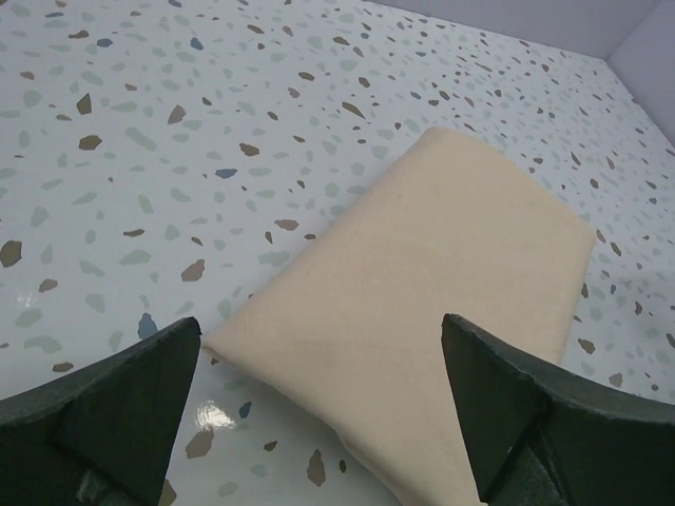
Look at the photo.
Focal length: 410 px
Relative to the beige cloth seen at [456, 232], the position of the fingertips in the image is lower.
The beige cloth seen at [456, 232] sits 20 centimeters from the gripper's fingertips.
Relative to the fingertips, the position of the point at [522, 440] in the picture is lower.
